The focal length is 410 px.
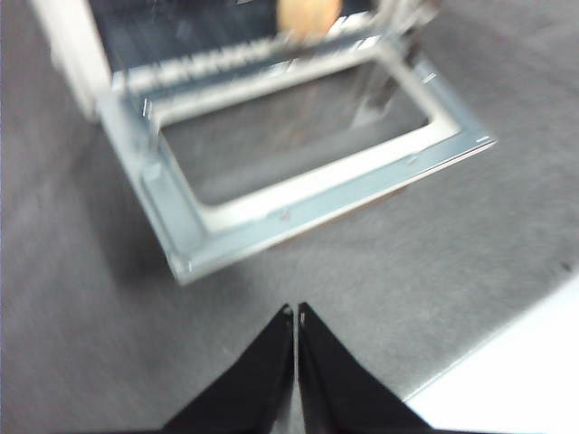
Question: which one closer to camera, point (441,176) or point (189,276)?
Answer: Point (189,276).

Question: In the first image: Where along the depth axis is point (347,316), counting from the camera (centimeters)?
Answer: 31.1 cm.

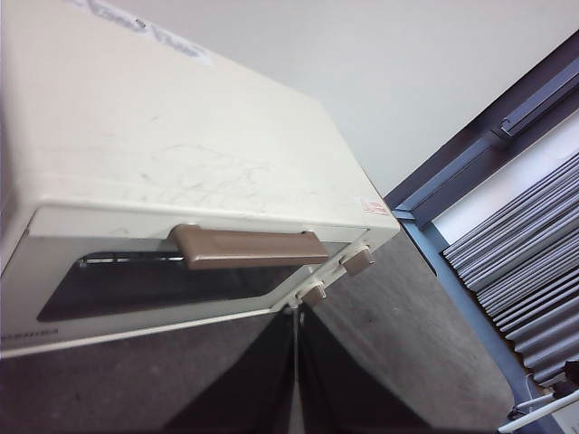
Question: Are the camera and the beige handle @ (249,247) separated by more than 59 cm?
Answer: No.

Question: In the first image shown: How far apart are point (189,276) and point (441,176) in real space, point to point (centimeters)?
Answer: 25.2 cm.

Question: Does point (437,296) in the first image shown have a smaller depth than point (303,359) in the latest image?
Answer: No.

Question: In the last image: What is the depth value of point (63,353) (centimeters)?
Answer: 34.2 cm.

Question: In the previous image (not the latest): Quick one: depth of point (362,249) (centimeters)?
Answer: 33.8 cm.

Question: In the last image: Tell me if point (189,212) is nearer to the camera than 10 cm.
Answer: No.

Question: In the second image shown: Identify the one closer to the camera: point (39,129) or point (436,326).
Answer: Point (39,129).

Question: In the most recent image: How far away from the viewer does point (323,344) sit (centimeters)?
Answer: 9.2 cm.

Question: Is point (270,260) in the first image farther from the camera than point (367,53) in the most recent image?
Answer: No.

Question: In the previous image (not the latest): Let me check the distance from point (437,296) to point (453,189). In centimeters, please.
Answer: 10.8 cm.

